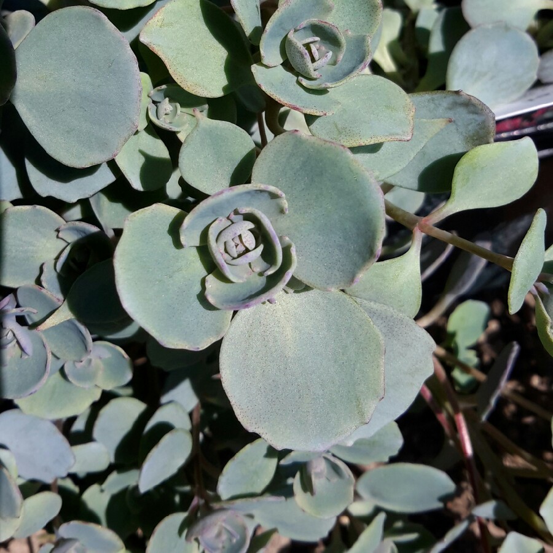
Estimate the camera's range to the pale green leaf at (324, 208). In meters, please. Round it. approx. 0.12 m
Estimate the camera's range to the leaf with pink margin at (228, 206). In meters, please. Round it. approx. 0.11 m
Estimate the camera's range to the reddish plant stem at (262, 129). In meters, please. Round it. approx. 0.14 m
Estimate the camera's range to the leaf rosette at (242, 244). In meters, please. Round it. approx. 0.12 m
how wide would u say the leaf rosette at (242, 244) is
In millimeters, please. approx. 16 mm
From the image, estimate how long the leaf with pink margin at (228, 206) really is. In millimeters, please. approx. 14 mm
